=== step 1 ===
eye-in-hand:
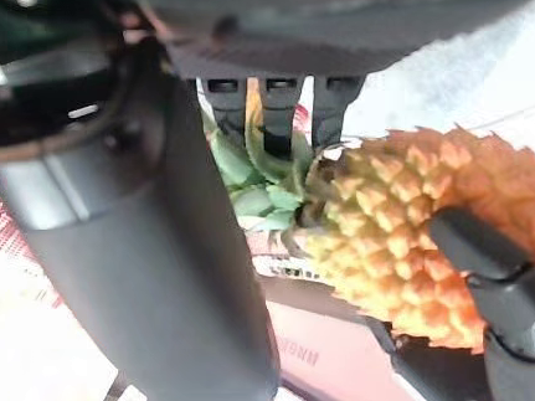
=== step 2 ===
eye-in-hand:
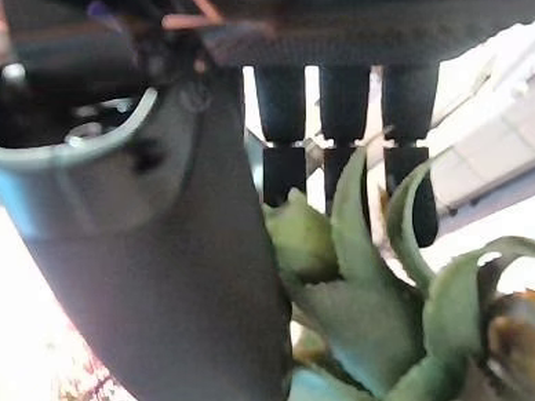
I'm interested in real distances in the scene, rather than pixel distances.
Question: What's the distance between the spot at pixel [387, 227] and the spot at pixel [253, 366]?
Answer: 1.8 inches.

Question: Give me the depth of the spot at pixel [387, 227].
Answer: 3.9 inches.

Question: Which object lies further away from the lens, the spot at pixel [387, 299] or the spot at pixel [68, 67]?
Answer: The spot at pixel [387, 299].

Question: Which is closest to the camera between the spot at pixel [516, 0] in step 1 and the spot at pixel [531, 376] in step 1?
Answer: The spot at pixel [516, 0] in step 1.

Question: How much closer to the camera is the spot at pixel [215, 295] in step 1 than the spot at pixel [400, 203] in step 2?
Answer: 1.2 inches.

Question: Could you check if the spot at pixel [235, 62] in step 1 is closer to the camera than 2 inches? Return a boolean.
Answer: False

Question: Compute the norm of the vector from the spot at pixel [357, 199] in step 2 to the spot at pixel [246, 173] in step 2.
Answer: 1.6 inches.

